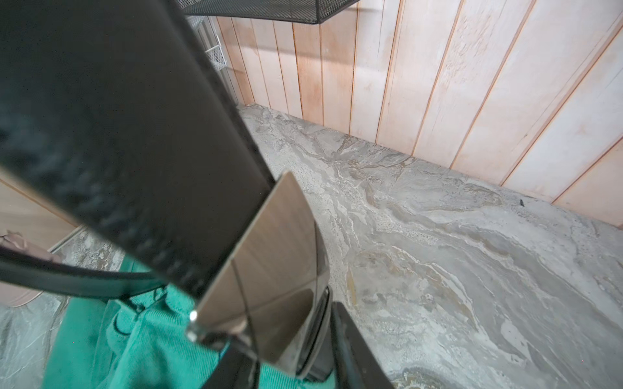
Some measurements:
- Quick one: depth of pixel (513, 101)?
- about 307 mm
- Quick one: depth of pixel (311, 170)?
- about 468 mm
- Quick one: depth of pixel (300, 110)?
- about 573 mm
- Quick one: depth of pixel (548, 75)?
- about 272 mm
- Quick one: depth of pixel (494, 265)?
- about 297 mm
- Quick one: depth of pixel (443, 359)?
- about 248 mm
